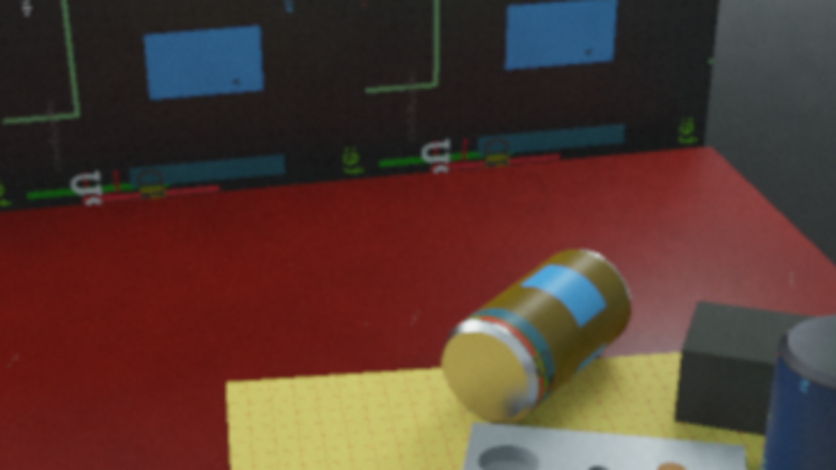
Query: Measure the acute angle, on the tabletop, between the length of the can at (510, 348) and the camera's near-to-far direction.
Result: approx. 34°
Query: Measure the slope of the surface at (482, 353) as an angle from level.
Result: approx. 90°
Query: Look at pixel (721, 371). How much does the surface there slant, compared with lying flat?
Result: approx. 90°
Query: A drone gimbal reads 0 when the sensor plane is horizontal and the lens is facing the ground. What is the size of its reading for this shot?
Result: approx. 65°
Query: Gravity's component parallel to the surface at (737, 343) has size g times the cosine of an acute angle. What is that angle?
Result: approx. 90°
